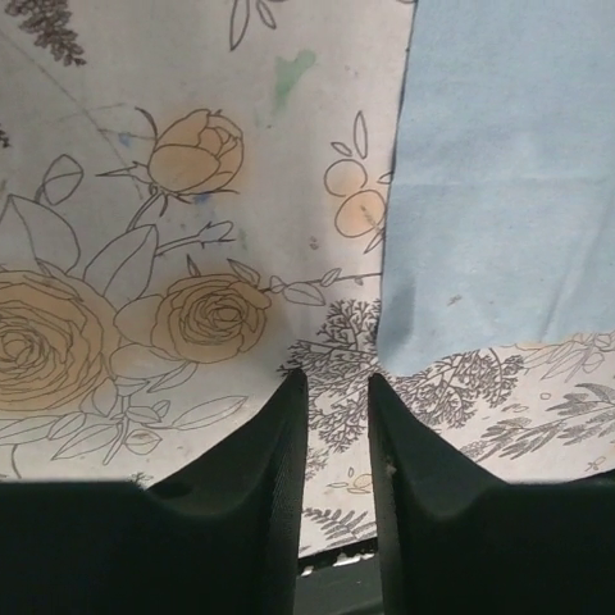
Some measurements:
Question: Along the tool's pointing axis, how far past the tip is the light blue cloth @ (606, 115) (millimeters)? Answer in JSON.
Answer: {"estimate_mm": 43}

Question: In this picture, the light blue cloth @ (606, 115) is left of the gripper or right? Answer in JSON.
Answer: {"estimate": "right"}

